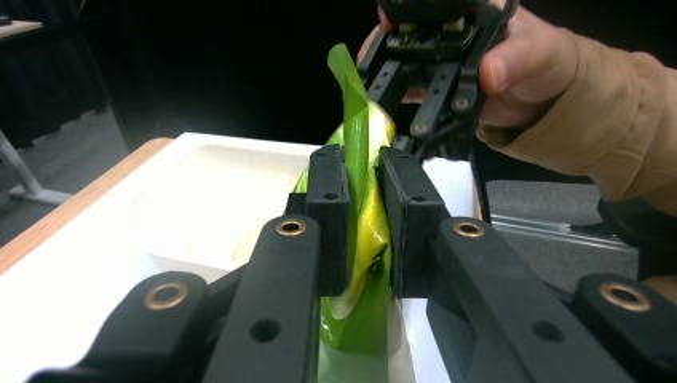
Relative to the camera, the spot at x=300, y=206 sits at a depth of 9.3 centimeters.
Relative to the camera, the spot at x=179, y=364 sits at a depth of 5.0 centimeters.
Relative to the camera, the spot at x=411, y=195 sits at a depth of 8.2 centimeters.
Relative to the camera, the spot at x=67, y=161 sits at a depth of 185.1 centimeters.
